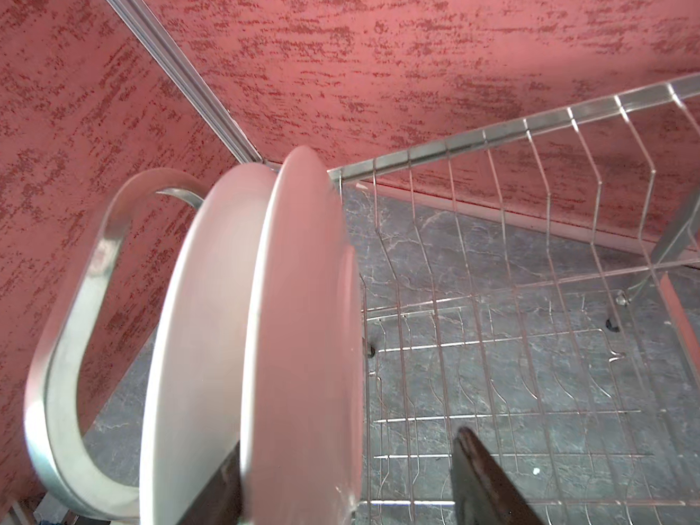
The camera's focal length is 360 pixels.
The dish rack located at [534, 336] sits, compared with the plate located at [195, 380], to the right in the photo.
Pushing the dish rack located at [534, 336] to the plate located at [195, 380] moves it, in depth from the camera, closer
